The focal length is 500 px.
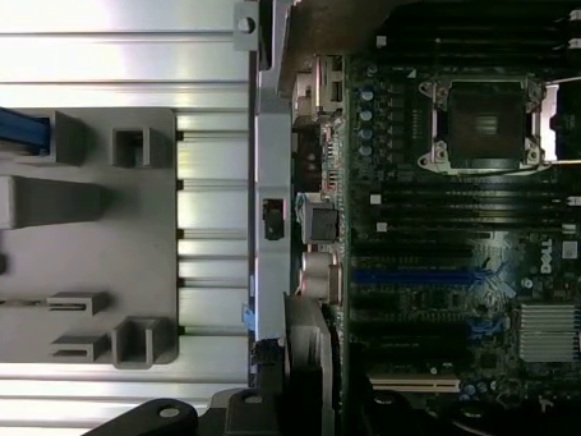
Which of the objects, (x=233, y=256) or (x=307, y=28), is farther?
(x=233, y=256)

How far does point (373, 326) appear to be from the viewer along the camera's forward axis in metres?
0.394

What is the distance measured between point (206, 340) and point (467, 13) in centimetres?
33.0

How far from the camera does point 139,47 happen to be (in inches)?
15.91

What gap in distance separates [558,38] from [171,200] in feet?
1.058

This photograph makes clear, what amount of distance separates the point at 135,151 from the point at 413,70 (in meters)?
0.222

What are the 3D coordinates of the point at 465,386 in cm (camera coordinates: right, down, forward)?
(13.6, 13.1, 39.2)

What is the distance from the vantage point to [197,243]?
41.1 centimetres

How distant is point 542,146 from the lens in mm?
379

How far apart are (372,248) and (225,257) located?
11.8 centimetres

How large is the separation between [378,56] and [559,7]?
0.141 metres

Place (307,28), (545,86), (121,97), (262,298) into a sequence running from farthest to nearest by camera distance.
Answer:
(121,97) → (545,86) → (262,298) → (307,28)

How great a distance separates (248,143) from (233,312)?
0.138m

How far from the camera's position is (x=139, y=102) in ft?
1.334

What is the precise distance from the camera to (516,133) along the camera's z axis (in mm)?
384

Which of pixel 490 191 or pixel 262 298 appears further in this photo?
pixel 490 191

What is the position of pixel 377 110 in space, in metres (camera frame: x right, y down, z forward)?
(0.066, -0.082, 0.385)

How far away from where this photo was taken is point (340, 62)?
135 millimetres

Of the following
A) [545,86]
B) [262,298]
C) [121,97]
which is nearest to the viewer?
[262,298]

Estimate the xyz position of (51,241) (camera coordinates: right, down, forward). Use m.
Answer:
(-0.196, 0.019, 0.406)

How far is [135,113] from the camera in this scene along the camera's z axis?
403mm

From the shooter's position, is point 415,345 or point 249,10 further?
point 415,345

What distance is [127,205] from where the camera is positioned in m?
0.406
